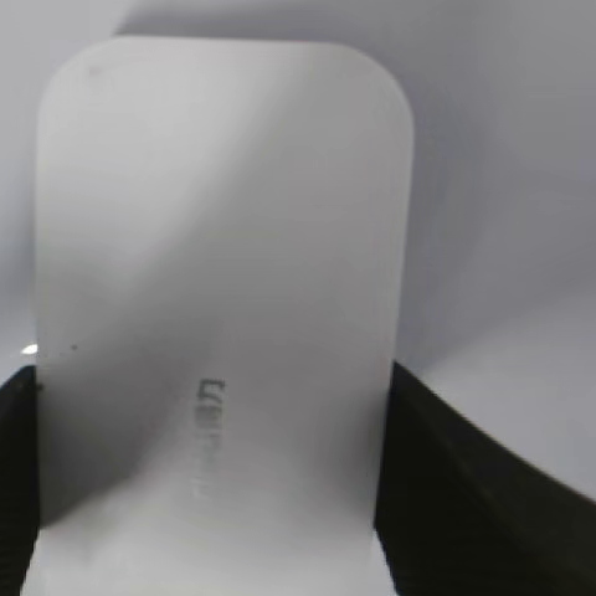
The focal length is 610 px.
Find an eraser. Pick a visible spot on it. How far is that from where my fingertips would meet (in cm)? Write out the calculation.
Where the fingertips would meet: at (205, 403), depth ≈ 12.1 cm
Eraser: at (221, 286), depth ≈ 10.0 cm
Ahead = object depth - fingertip depth = 10.0 - 12.1 = -2.1 cm
Right of the fingertips ≈ 0.3 cm
Down from the fingertips ≈ -2.4 cm
Straight-line distance = sqrt(ahead^2 + right^2 + down^2) = sqrt((-2.1)^2 + 0.3^2 + (-2.4)^2) = 3.2 cm
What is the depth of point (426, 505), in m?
0.089
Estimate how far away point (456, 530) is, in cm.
7.9
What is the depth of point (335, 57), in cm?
9.4
